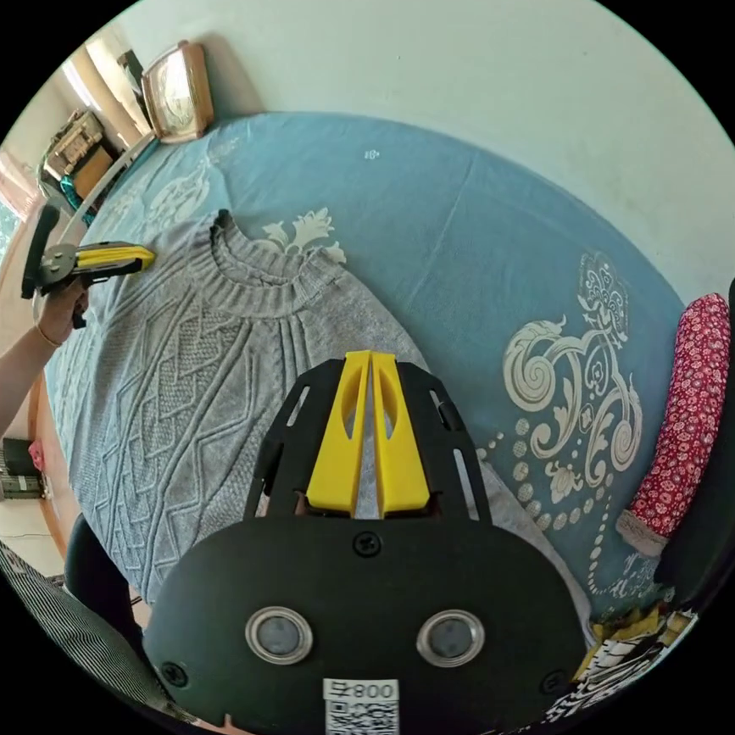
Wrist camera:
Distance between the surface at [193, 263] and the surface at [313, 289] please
7.1 inches
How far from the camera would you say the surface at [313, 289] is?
8.1 inches
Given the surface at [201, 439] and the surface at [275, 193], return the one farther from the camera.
The surface at [275, 193]
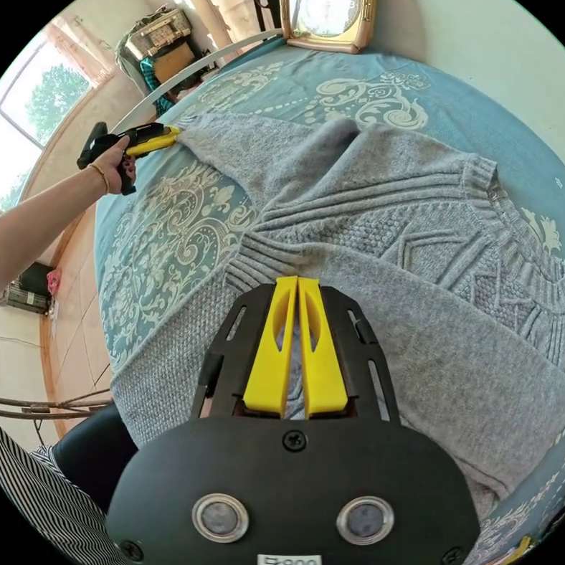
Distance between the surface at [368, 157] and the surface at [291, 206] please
4.0 inches
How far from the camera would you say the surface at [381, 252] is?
6.5 inches
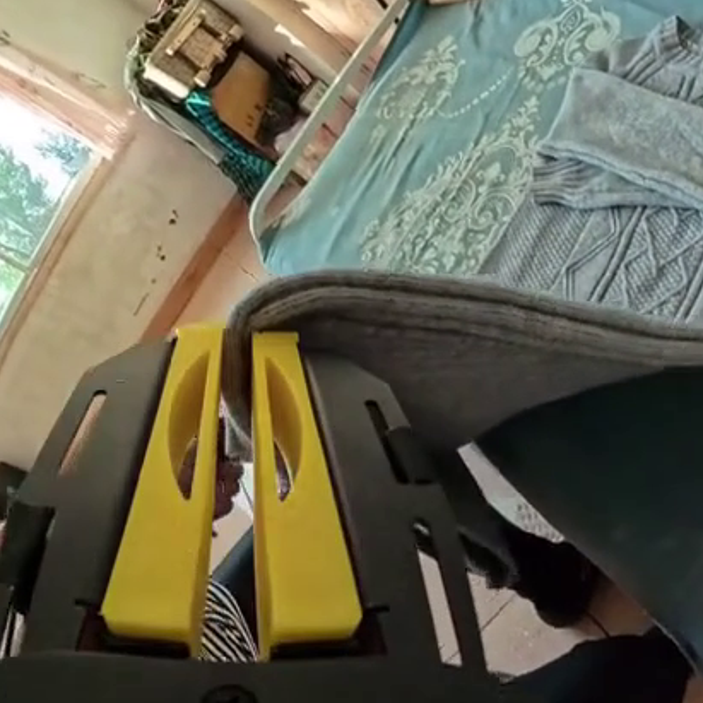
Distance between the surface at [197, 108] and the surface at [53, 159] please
45.5 inches
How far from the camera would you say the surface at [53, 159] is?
96.5 inches
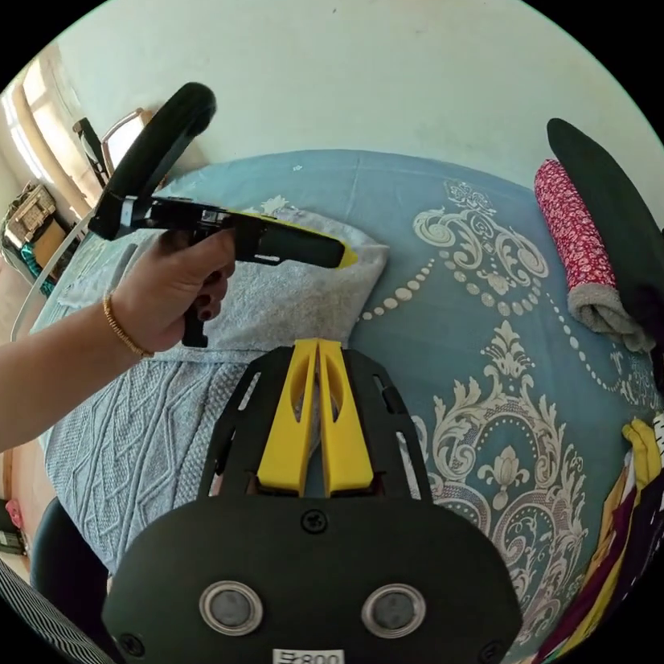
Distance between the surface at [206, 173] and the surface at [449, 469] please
33.7 inches
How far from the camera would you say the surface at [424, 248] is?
11.0 inches
